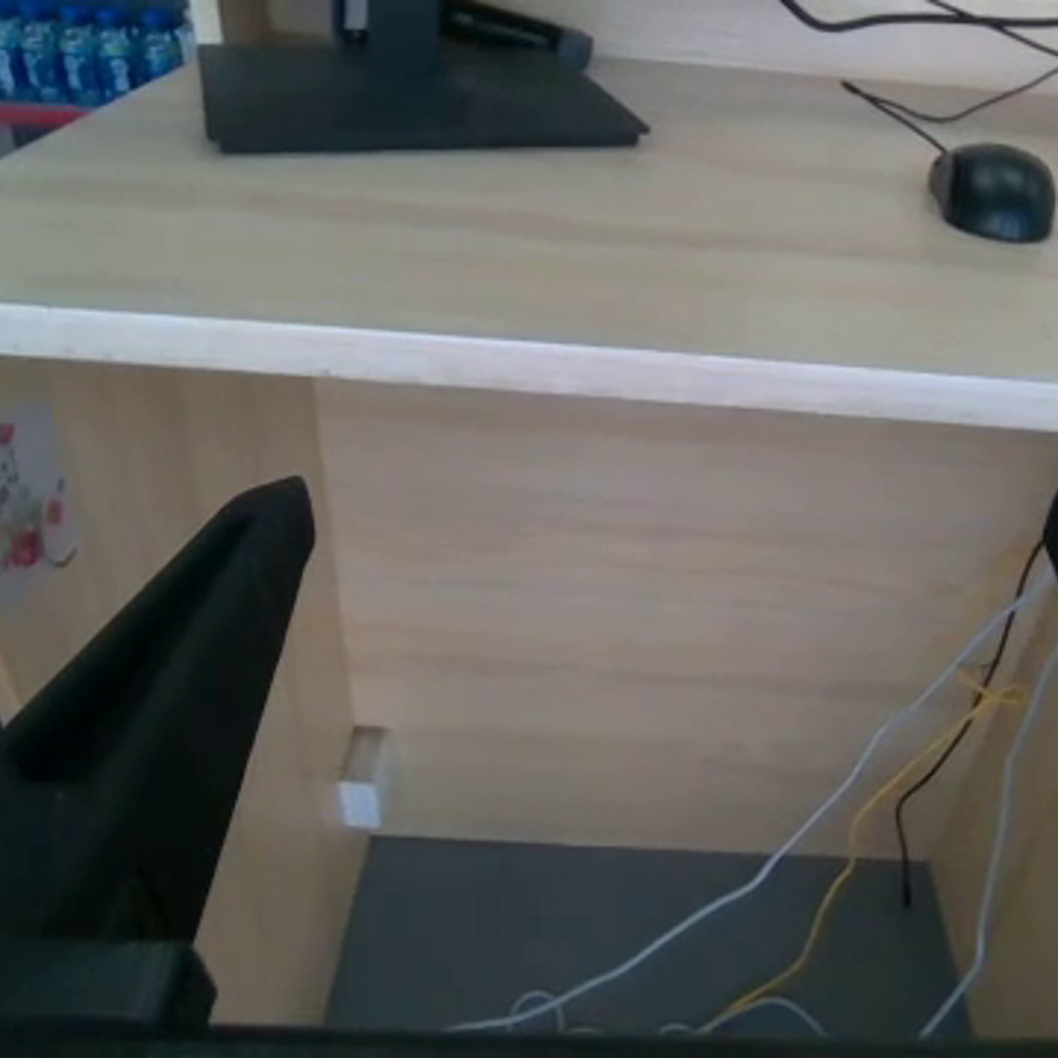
[request] If you stood in front of the camera looking at it, would the black mouse be on your left?
1: yes 2: no
[reply] 1: yes
[request] Taking x to grow rightward, would the offset dx = x_object - x_centre for the black mouse be positive or negative?
1: negative 2: positive
[reply] 2: positive
